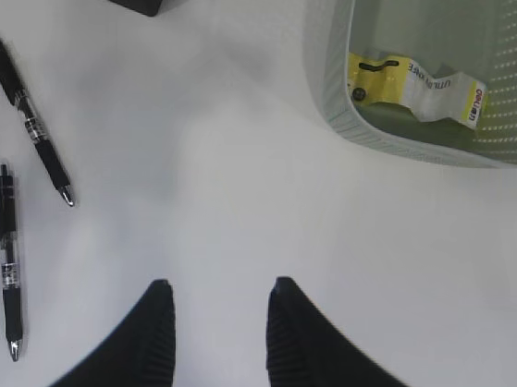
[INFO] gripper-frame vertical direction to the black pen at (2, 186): down
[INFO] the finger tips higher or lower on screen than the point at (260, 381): higher
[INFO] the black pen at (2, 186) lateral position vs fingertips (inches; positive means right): -6.2
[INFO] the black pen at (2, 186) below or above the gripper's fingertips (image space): above
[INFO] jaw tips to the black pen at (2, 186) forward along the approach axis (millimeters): 221
